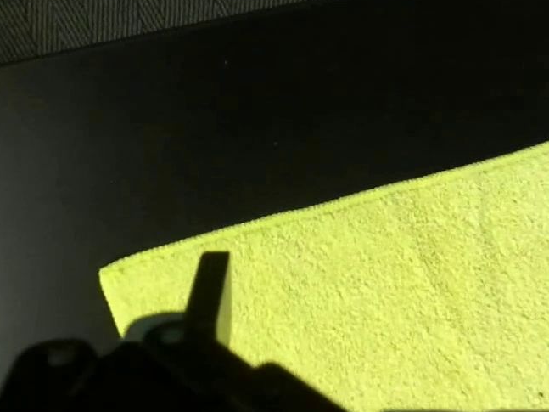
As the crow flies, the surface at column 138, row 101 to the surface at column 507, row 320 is 0.24m.
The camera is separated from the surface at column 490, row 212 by 0.35m.
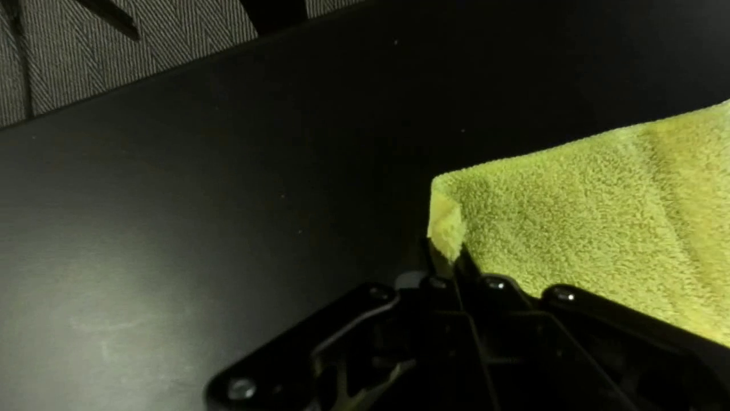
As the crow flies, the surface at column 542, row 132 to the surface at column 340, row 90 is 0.09m.
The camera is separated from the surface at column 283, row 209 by 0.19m.
